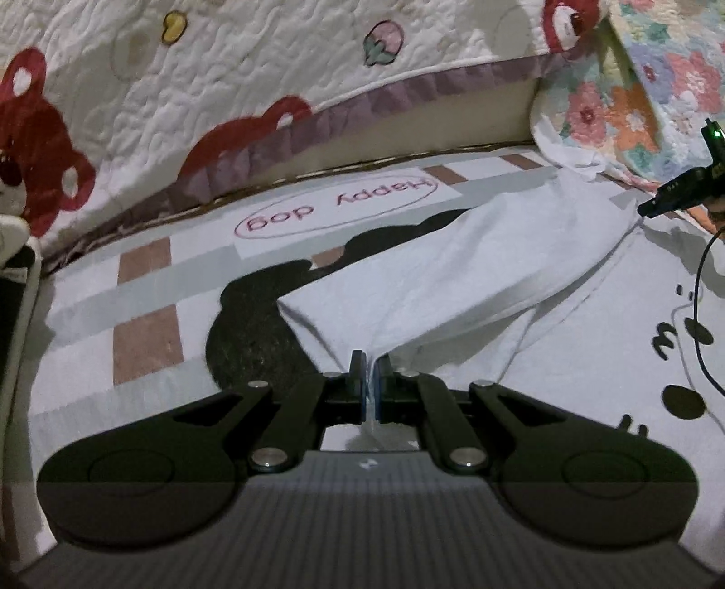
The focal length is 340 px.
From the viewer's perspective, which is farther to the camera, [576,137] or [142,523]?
[576,137]

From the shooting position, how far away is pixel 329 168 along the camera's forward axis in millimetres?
480

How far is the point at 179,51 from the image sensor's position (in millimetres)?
281

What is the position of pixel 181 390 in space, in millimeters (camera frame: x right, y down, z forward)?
(-129, 77, 205)

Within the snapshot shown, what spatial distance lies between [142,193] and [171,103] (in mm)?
120

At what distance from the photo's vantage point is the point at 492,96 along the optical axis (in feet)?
1.728

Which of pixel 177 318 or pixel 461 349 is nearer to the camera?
pixel 461 349

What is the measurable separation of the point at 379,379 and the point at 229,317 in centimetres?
18.9

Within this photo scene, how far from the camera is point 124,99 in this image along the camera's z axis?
0.918ft

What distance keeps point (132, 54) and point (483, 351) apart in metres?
0.467

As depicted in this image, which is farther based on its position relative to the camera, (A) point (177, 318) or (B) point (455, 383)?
(A) point (177, 318)

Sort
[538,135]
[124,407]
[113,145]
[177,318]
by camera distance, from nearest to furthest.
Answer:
[124,407]
[177,318]
[113,145]
[538,135]

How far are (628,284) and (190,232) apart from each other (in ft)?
1.646

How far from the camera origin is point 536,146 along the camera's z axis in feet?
2.060

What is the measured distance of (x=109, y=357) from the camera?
0.718 feet

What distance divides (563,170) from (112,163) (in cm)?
70.5

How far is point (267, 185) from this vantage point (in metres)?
0.443

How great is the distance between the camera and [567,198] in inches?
16.14

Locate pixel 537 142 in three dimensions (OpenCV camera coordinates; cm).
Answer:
(35.0, -28.3, 58.2)

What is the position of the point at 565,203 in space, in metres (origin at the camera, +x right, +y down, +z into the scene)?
(0.272, -0.106, 0.394)

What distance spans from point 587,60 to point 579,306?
651 mm

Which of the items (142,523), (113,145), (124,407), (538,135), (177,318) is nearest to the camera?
(142,523)

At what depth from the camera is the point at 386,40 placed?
39.1cm
